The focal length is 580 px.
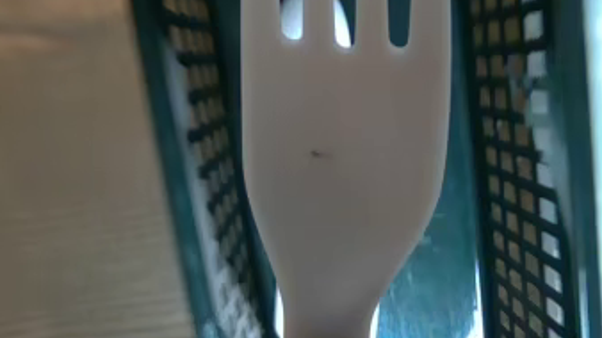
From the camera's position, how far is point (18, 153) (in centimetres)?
25.8

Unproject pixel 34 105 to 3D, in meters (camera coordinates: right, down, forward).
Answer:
(-0.117, -0.028, 0.255)

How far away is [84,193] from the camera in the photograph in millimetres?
262

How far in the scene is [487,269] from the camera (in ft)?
0.858

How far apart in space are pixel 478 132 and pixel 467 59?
0.031 metres

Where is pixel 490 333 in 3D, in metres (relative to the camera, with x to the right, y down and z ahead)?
(0.089, 0.078, 0.270)

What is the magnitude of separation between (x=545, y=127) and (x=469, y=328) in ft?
0.407

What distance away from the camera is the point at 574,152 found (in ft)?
0.583

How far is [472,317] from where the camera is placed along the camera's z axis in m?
0.272

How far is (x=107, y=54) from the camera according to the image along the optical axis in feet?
0.823

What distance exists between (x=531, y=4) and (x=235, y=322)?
0.480 ft

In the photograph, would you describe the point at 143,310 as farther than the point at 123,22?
Yes

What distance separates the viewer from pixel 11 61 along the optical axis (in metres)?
0.251

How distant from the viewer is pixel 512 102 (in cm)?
20.8

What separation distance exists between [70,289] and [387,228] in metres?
0.219

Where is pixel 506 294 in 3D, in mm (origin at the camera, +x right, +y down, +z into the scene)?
(87, 53, 243)

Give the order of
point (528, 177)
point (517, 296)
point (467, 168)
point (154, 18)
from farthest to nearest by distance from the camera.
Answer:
1. point (467, 168)
2. point (517, 296)
3. point (528, 177)
4. point (154, 18)

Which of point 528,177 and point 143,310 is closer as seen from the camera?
point 528,177

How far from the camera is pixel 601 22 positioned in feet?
0.553

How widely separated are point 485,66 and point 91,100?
0.547 feet

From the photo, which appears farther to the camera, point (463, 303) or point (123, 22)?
point (463, 303)

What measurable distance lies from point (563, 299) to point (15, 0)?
0.806 feet

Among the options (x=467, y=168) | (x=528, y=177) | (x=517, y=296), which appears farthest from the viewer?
(x=467, y=168)
